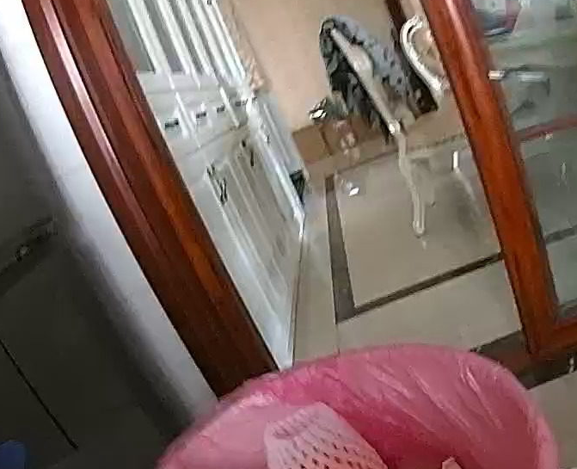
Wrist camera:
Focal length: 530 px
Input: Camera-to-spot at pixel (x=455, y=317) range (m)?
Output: The depth is 1.64 metres.
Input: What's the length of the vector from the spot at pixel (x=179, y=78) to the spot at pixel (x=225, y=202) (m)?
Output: ~0.47 metres
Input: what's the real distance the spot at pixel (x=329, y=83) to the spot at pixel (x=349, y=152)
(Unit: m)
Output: The distance is about 2.71 metres.
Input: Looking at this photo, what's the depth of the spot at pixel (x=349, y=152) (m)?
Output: I'd say 5.23 metres.
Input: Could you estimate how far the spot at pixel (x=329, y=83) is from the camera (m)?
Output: Around 2.56 metres.
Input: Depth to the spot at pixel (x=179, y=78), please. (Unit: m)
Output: Approximately 1.75 metres.
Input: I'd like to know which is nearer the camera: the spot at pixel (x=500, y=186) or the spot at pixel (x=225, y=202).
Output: Looks like the spot at pixel (x=500, y=186).
